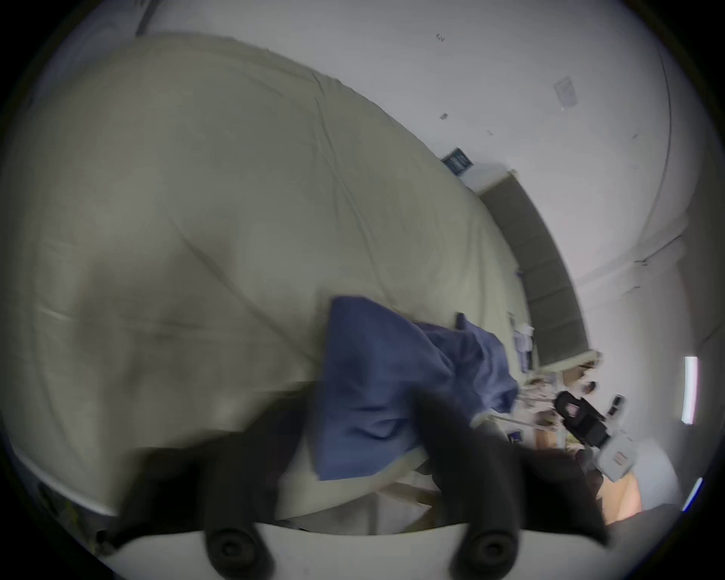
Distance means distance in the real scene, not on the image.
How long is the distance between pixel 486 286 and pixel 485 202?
78.0 cm

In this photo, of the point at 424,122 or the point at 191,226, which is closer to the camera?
the point at 191,226

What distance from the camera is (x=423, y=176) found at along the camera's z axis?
24.34 inches

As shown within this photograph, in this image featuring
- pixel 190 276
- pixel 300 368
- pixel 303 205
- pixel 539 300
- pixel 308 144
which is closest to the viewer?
pixel 190 276

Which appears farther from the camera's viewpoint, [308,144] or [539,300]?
[539,300]

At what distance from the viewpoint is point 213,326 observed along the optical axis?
125 millimetres

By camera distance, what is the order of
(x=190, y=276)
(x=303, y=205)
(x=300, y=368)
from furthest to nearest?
(x=303, y=205), (x=300, y=368), (x=190, y=276)

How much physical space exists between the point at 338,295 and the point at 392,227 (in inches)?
7.18

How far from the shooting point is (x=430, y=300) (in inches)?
13.47

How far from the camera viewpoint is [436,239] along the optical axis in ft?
1.520

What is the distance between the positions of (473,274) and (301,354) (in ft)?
1.879

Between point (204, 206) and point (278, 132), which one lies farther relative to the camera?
point (278, 132)

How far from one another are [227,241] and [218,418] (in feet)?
0.433

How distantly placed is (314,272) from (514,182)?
1.452 meters

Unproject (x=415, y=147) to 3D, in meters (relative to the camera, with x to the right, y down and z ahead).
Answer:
(0.227, -0.618, 0.776)

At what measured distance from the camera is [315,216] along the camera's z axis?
0.226 meters

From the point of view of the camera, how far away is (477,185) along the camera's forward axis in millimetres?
1187

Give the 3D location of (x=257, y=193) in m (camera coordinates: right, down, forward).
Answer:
(-0.104, -0.096, 0.182)

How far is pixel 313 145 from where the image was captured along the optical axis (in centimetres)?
27.2

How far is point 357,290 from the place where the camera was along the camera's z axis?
232 millimetres

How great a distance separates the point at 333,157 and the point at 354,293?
0.228 metres

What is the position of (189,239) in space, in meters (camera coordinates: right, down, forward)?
(-0.132, -0.039, 0.126)

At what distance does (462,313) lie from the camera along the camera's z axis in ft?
1.369
